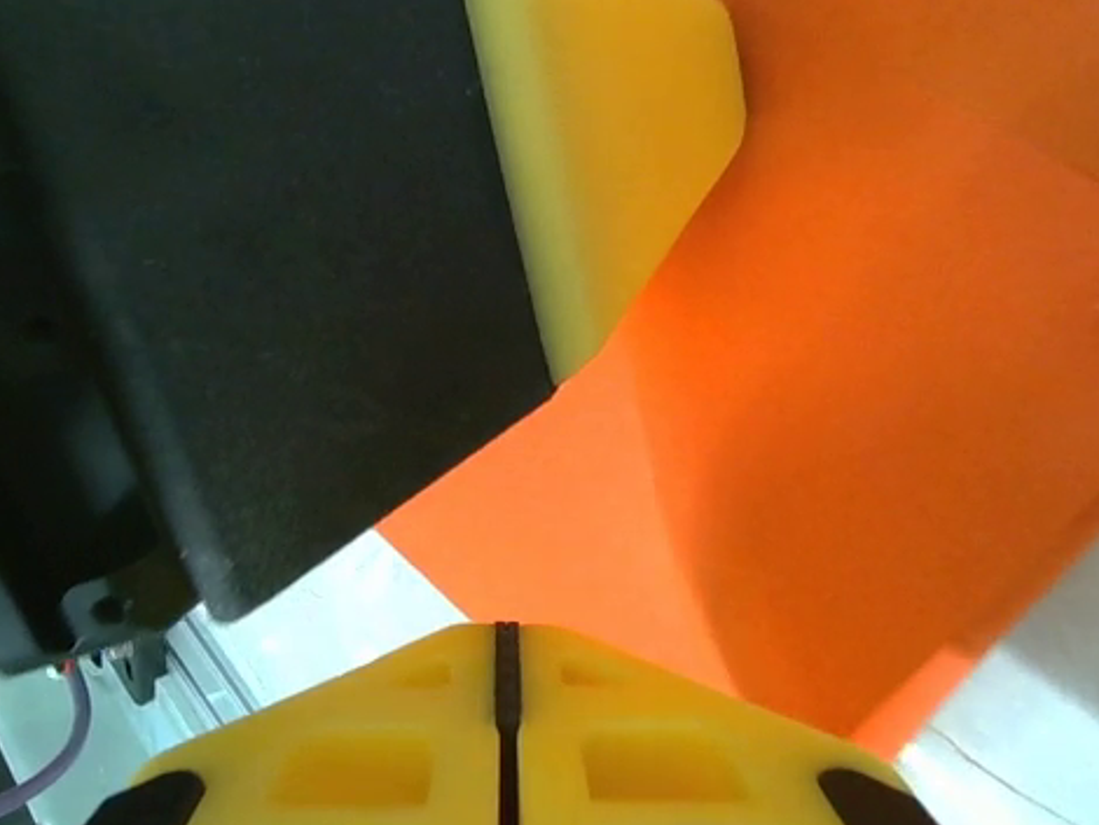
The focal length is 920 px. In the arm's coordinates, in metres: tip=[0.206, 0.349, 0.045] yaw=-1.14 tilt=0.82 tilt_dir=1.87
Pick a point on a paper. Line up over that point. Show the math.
Paper: pixel (880, 396)
Spot straight below the gripper: (721, 529)
Offset right in the picture ≈ 0.018 m
Offset up in the picture ≈ 0.024 m
Picture right, in the arm's axes = (cos(yaw), sin(yaw)) = (cos(-1.14), sin(-1.14)) = (0.418, -0.909)
Picture up, in the arm's axes = (-sin(yaw), cos(yaw)) = (0.909, 0.418)
Move = offset right × picture right + offset up × picture up = 0.018 × (0.418, -0.909) + 0.024 × (0.909, 0.418) = (0.029, -0.006) m
Goal = tip + move = (0.206, 0.349) + (0.029, -0.006) = (0.235, 0.343) m
Length of the move = √(0.029² + (-0.006)²) = 0.030 m
Lined up before moving (within 0.02 m)? 0.030 ≥ 0.02, so no
